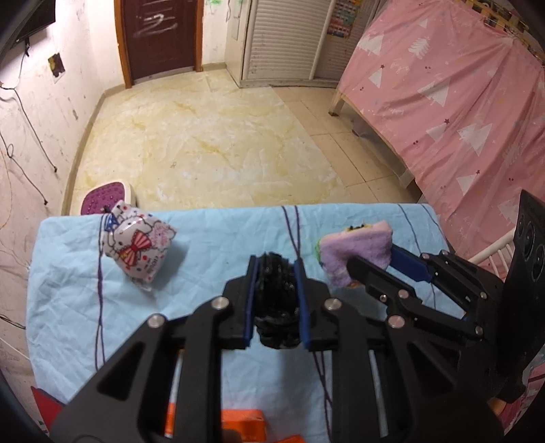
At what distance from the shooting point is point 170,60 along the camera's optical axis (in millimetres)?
1586

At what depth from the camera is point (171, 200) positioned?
3.412 ft

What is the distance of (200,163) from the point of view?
46.94 inches

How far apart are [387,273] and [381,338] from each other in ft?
0.205

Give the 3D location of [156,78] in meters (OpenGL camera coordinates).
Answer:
(-1.328, 1.522, -1.684)

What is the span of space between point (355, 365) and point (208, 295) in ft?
0.468

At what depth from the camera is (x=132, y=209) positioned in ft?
0.508

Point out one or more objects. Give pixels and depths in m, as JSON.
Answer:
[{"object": "purple stool", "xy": [106, 201], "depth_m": 0.826}, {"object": "wrinkled light blue sheet", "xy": [211, 239], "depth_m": 0.188}, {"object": "shiny printed pouch", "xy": [140, 245], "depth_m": 0.142}]

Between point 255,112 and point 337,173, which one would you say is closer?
point 337,173

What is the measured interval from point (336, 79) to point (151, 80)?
2.117 m

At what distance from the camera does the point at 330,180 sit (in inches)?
51.03

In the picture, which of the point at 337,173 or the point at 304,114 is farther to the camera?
the point at 304,114

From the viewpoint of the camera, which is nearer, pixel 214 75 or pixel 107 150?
pixel 107 150

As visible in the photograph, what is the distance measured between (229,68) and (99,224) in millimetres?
2288

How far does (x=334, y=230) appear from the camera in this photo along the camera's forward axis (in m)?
0.216

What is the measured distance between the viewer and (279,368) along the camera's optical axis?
0.142m

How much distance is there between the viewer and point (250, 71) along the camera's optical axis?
5.216 ft

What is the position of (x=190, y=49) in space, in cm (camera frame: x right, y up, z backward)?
(-90.9, 176.7, -158.9)
